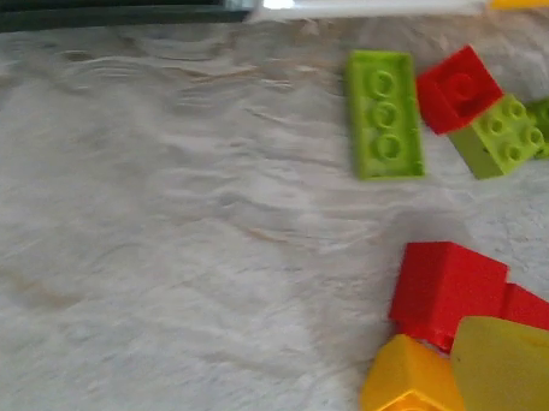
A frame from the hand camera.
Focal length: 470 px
- If you stood behind the camera looking the way it points, which hand would be on the side of the orange lego at pixel (411,400): left or right?
= right
- After the wrist spins the camera 180 degrees about its viewing axis, where does the red lego at pixel (456,90) appear, right or left?
= left
- If you slide a sheet of paper up over the printed photo from its bottom edge, which of the red lego at pixel (456,90) or the orange lego at pixel (411,400) gets hidden first?
= the orange lego
